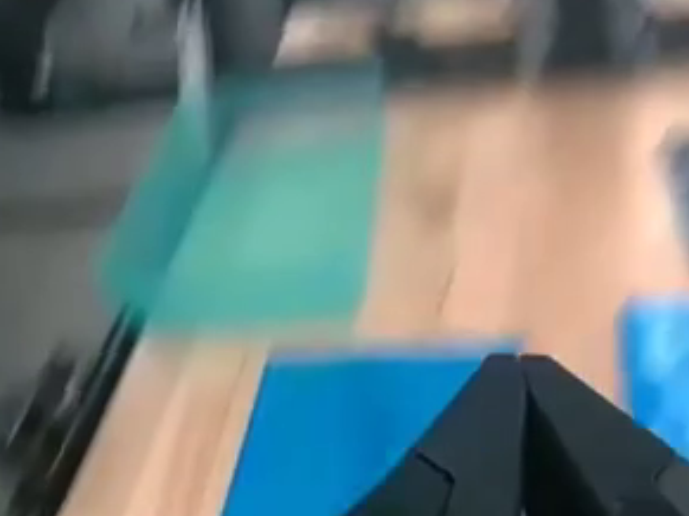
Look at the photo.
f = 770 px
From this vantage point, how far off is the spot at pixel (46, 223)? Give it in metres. 2.201 metres
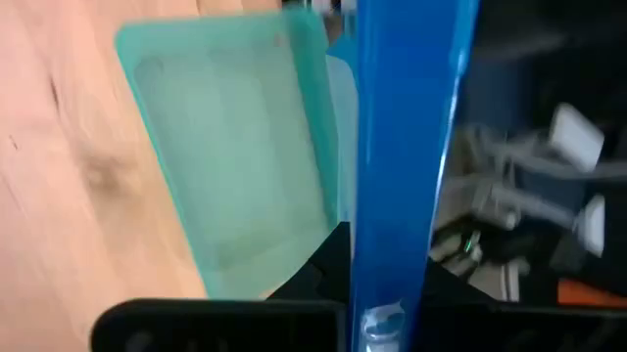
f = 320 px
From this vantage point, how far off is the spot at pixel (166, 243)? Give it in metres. 0.316 metres
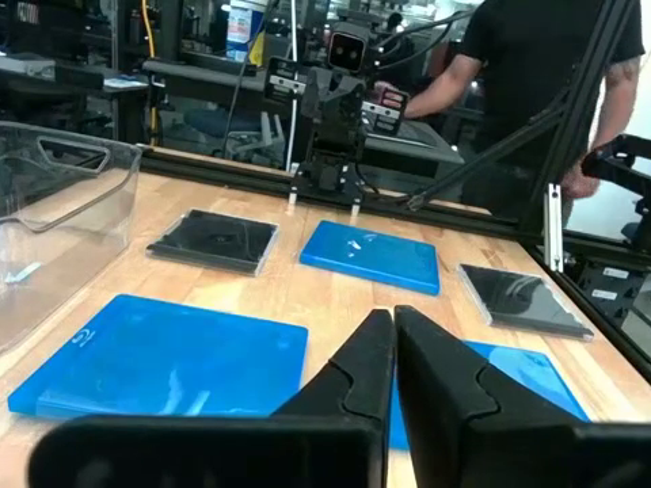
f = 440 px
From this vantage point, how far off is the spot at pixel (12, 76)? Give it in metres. 1.991 metres
